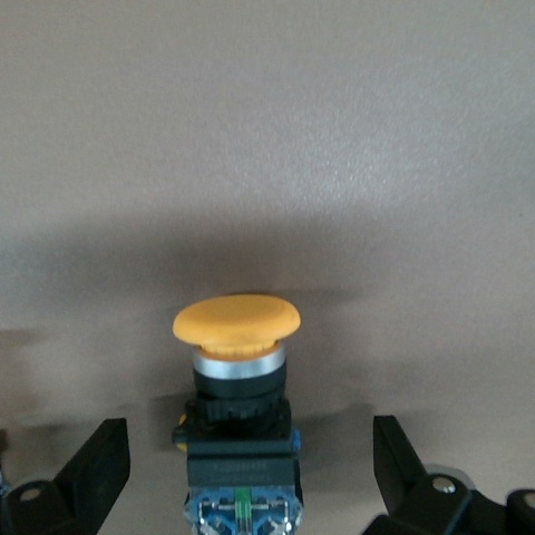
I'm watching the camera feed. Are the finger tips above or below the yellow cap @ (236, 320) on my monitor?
below

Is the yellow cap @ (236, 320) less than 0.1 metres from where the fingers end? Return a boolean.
true

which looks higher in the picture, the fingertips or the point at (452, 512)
the fingertips

